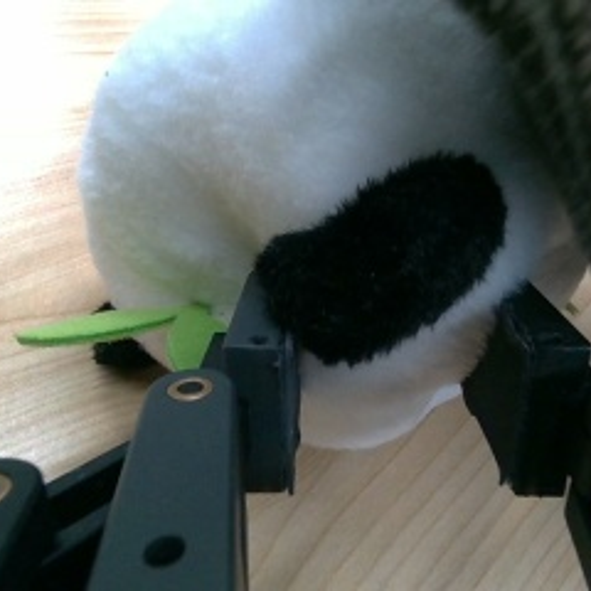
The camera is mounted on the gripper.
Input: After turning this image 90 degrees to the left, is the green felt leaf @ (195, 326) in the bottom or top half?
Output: Bottom.
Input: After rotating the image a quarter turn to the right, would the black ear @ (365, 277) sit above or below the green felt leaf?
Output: Below.
